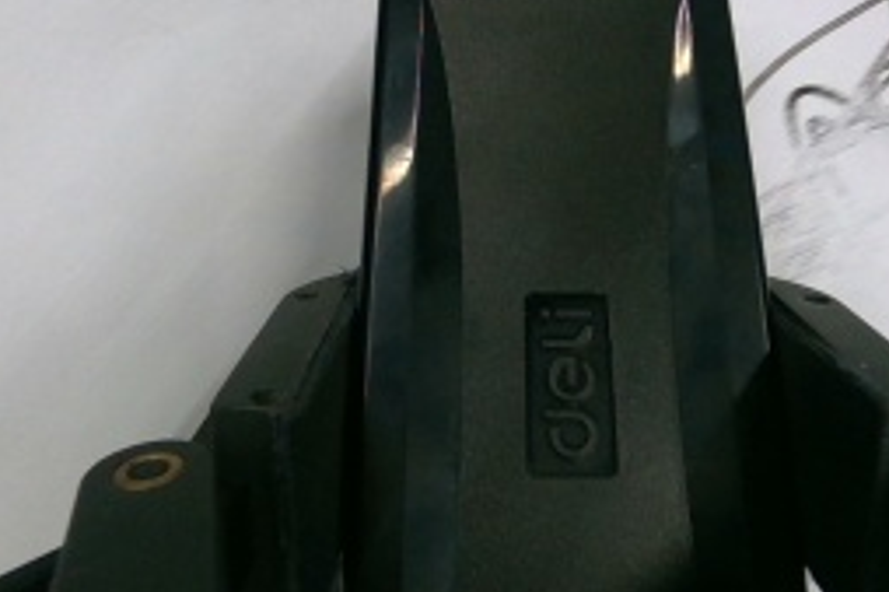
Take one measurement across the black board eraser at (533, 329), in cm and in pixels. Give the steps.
Actual span ≈ 4.2 cm
Opposite edges: (362, 329), (764, 329)
Span in the image = 764 - 362 = 402 px
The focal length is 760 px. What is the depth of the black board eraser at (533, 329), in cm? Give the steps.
Distance from the camera = focal length · actual span / span in the image = 760 · 4.2 / 402 = 7.9 cm
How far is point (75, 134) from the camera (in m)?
0.140
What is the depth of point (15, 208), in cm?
13.5
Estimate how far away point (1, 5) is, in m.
0.151
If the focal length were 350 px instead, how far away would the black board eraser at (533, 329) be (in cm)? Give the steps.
Distance from the camera = focal length · actual span / span in the image = 350 · 4.2 / 402 = 3.7 cm
